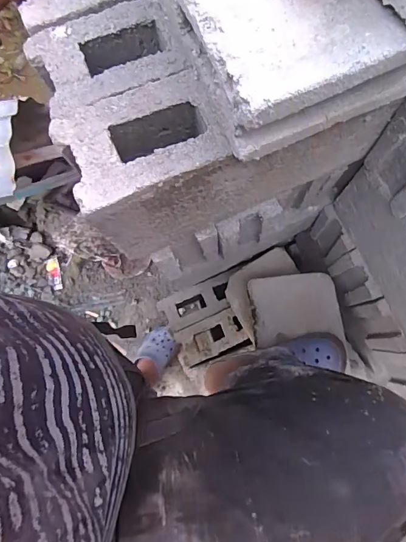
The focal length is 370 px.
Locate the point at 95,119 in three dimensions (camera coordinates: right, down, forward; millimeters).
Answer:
(-92, -139, 325)

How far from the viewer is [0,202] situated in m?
1.334

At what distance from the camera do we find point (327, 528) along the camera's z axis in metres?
0.361

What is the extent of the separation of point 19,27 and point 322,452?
1.497m

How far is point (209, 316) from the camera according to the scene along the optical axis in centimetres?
106.5

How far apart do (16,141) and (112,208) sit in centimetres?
95.1

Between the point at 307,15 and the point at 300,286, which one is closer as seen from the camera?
the point at 307,15

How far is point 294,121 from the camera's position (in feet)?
0.947

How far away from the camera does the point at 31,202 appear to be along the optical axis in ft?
4.610

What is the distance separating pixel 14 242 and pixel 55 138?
3.911 ft

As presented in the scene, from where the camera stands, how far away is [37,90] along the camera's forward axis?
1258 mm

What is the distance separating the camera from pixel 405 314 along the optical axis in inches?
24.15

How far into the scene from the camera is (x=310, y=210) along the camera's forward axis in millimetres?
708

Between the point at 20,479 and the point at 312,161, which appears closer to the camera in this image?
the point at 20,479

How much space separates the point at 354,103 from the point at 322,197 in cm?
38.6

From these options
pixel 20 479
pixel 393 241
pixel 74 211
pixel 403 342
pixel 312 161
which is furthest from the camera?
pixel 74 211

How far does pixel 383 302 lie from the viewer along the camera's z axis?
669 mm

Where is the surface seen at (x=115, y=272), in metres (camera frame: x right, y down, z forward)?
(-0.301, -0.019, 1.412)

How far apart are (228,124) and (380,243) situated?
0.418 m

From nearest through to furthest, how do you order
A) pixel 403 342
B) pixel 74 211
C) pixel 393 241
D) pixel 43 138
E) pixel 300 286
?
pixel 393 241 → pixel 403 342 → pixel 300 286 → pixel 43 138 → pixel 74 211

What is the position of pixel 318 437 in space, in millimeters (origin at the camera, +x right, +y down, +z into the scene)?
(115, 151, 377)

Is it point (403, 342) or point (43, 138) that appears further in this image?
point (43, 138)

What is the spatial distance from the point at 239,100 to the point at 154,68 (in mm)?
151
